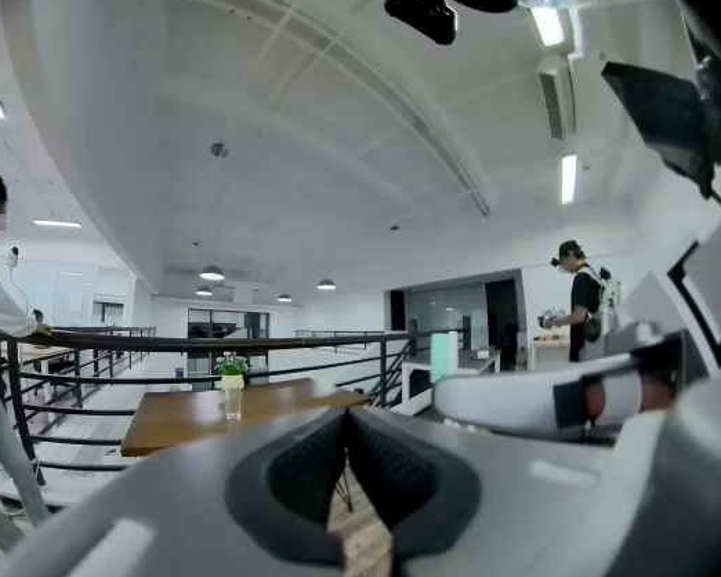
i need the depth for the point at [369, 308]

About 602.3 centimetres.

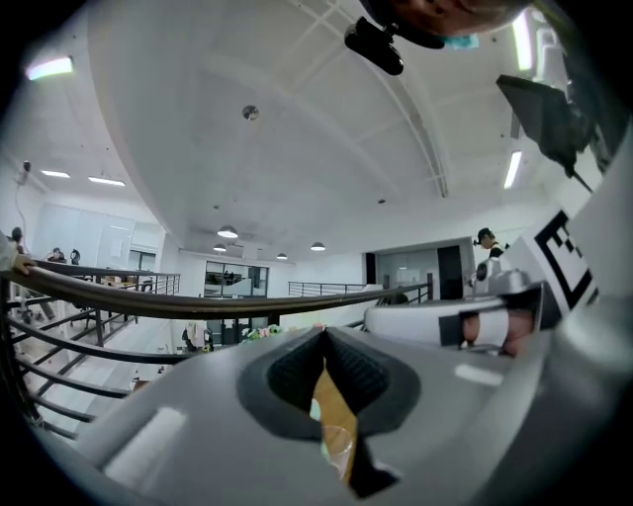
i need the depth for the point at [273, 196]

About 388.7 centimetres.

